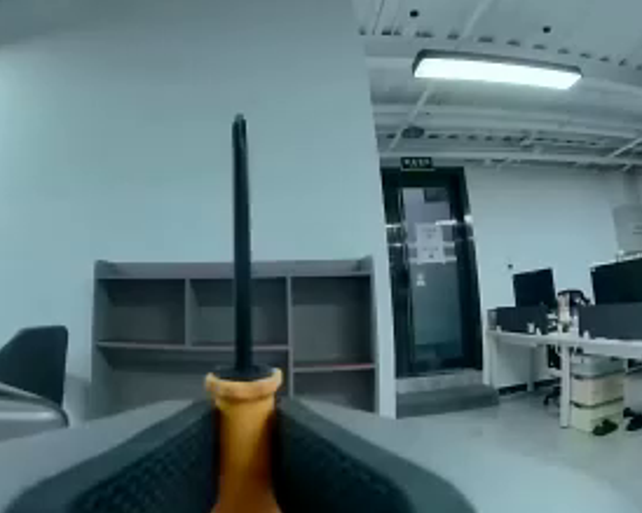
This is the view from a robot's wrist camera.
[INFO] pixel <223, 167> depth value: 1.17 metres
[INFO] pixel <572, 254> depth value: 4.18 metres
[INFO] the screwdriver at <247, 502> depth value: 0.10 metres
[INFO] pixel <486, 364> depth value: 3.91 metres
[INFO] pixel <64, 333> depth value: 0.95 metres
